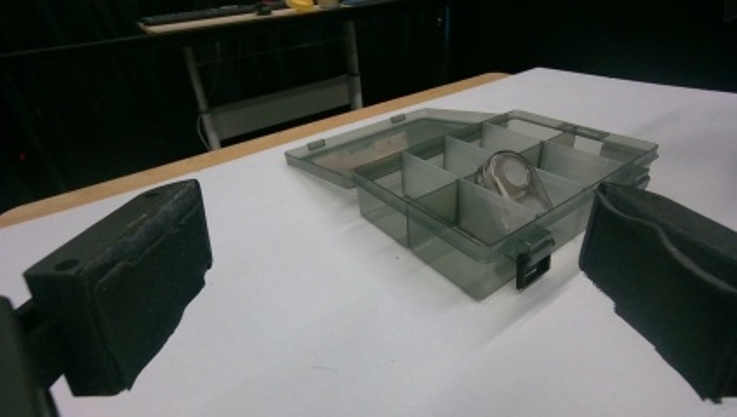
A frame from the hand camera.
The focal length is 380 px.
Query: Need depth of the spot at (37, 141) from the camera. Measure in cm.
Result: 113.5
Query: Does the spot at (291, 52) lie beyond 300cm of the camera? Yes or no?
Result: No.
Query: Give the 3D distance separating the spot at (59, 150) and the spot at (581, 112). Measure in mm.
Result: 1480
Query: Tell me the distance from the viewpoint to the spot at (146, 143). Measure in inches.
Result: 57.3
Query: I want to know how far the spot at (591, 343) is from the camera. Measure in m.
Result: 0.192
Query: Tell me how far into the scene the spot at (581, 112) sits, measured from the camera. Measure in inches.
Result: 18.7
